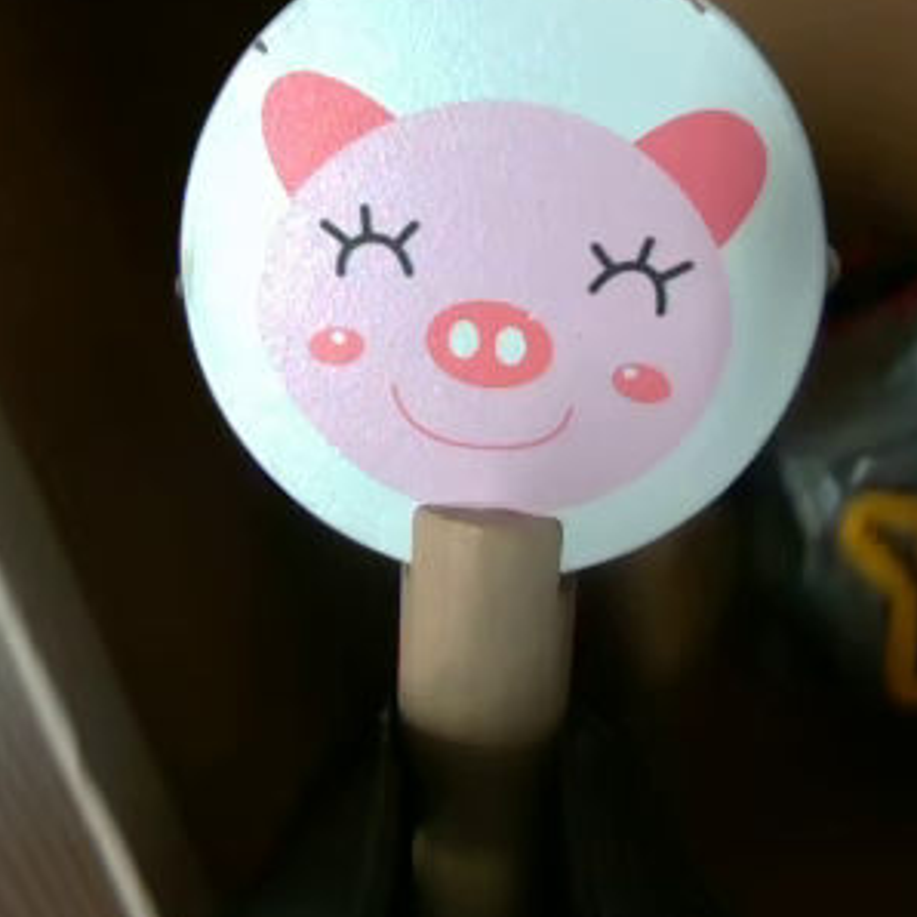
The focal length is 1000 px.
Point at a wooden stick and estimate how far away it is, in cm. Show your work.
Location: (487, 604)
Edge pixels: (404, 734), (551, 741)
Apparent size = √((551 − 404)² + (741 − 734)²) = 147 px
True size ≈ 1.2 cm
Depth = focal length × true size ÷ apparent size = 1000 × 1.2 ÷ 147 = 8.2 cm
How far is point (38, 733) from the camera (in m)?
0.184
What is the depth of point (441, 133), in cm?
7.6
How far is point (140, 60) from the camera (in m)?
0.171
